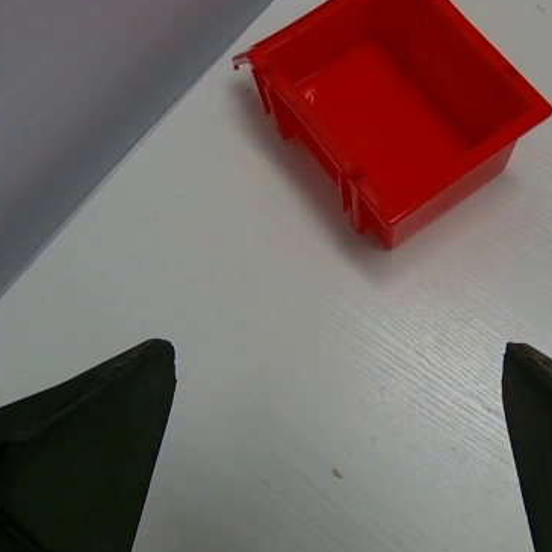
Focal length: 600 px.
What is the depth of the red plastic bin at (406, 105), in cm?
41.1
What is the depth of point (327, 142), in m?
0.338
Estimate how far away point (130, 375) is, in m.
0.123
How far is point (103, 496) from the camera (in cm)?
11.0
